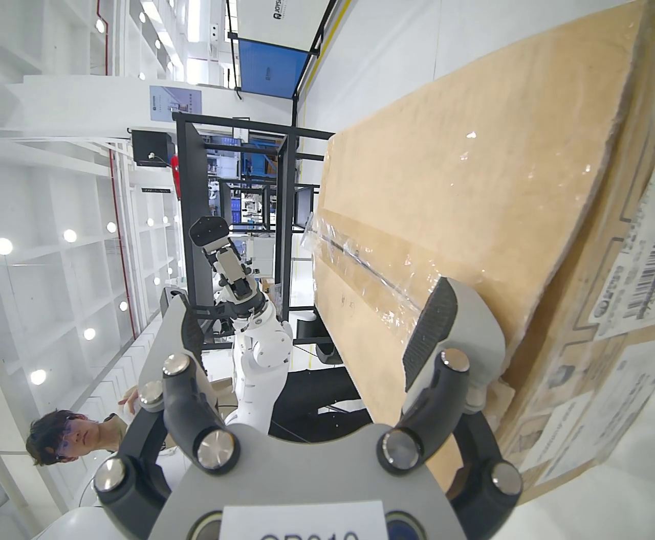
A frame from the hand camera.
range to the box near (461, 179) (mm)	107
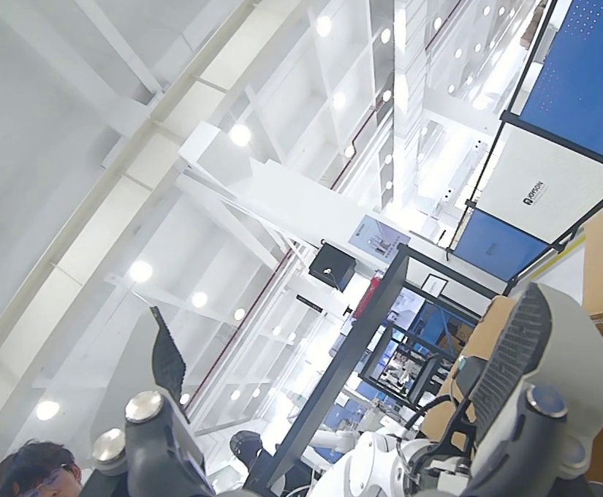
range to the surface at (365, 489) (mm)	379
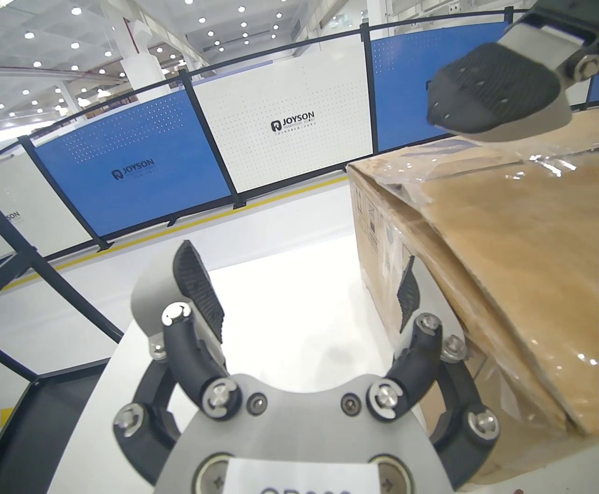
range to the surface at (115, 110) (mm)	1679
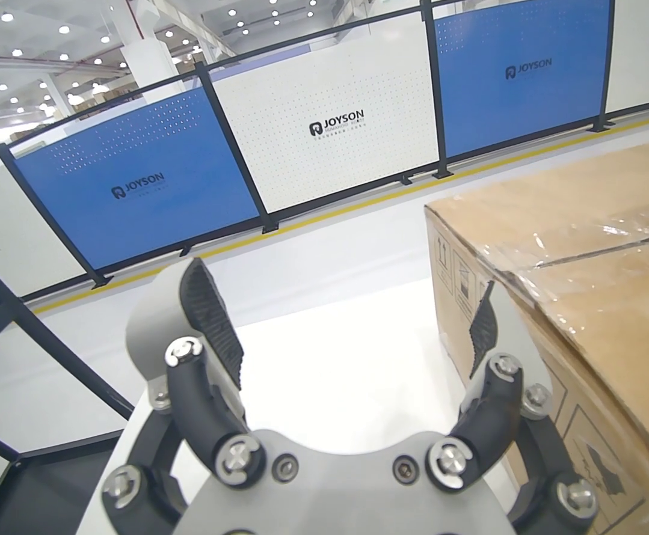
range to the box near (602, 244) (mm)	132
